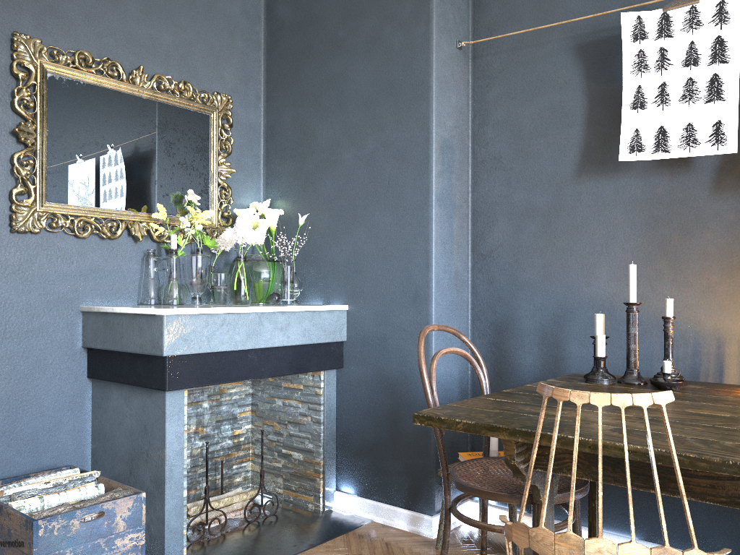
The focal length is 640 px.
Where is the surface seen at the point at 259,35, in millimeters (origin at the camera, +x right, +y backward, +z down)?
(-593, -3426, -1351)

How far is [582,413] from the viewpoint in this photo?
1632 millimetres

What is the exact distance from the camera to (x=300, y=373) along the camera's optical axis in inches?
112

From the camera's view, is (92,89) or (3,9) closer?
(3,9)

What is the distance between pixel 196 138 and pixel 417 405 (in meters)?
1.64

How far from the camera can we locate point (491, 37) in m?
2.91

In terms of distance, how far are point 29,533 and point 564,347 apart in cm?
205

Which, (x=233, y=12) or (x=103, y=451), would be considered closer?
(x=103, y=451)

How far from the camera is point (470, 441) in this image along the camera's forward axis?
2.96 m

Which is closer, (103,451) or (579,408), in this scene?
(579,408)

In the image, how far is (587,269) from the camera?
8.60ft

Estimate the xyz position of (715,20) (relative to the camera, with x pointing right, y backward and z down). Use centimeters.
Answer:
(121, -224, -94)

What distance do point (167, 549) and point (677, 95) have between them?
2495 millimetres

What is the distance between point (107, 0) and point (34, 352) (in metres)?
1.53

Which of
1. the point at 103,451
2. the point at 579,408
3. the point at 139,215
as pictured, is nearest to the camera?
the point at 579,408

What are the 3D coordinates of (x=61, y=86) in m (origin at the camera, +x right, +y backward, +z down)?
(-1.25, -2.59, -0.81)

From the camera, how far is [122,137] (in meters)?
2.80

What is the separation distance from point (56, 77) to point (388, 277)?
1.60 meters

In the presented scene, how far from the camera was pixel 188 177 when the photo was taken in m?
3.06

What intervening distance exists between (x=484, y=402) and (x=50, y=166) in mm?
1946

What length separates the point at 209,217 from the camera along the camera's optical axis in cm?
302

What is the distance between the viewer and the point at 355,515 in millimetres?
2947

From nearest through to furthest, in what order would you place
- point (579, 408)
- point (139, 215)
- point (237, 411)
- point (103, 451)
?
point (579, 408) → point (103, 451) → point (139, 215) → point (237, 411)
